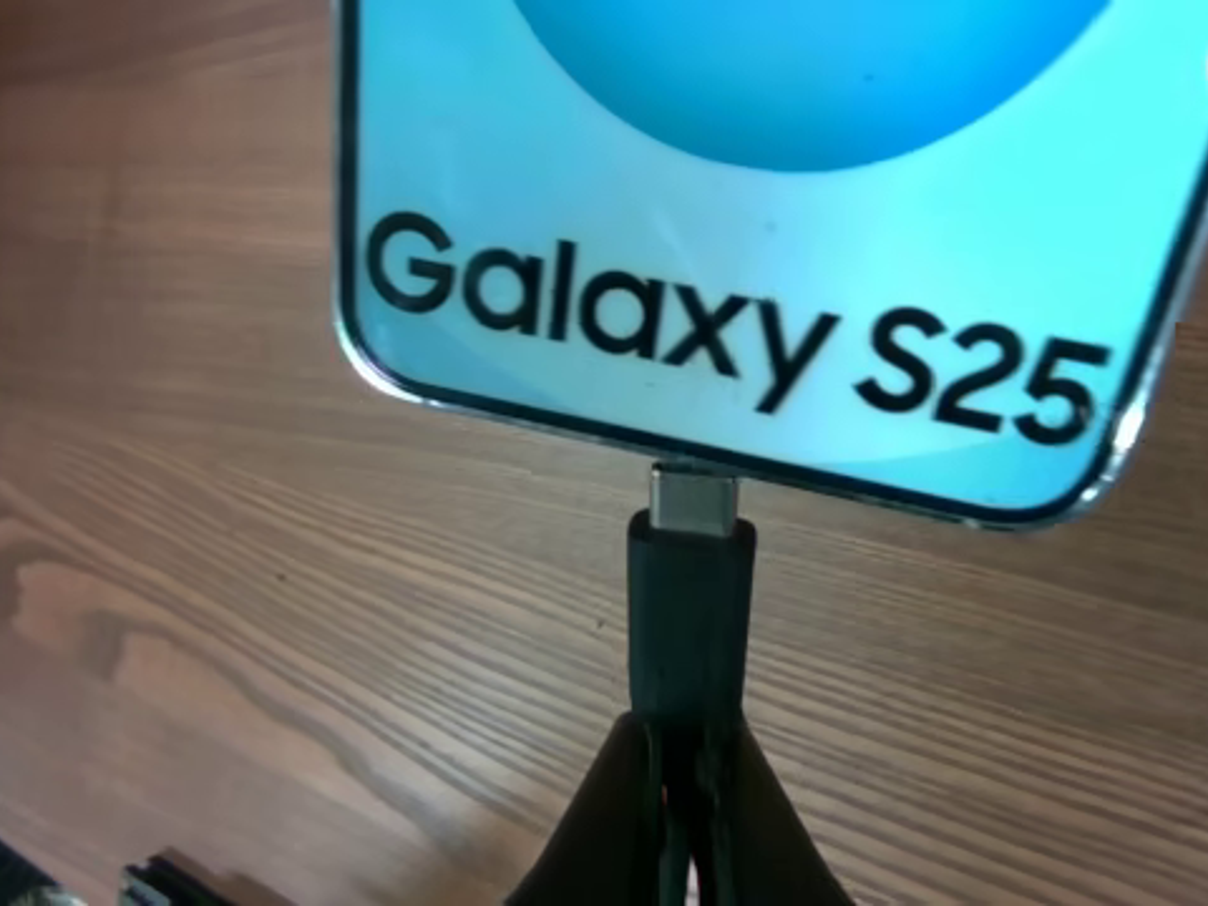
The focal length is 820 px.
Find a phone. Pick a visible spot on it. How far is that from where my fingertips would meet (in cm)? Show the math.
Where the fingertips would meet: pixel (682, 750), depth ~ 9.5 cm
Phone: pixel (768, 237), depth ~ 6.2 cm
Ahead = object depth - fingertip depth = 6.2 - 9.5 = -3.3 cm
Right of the fingertips ~ 0.7 cm
Down from the fingertips ~ -5.1 cm
Straight-line distance = sqrt(ahead**2 + right**2 + down**2) = sqrt((-3.3)**2 + 0.7**2 + (-5.1)**2) = 6.1 cm
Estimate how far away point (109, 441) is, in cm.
51.2
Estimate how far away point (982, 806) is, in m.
0.28
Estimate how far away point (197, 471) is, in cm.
47.0
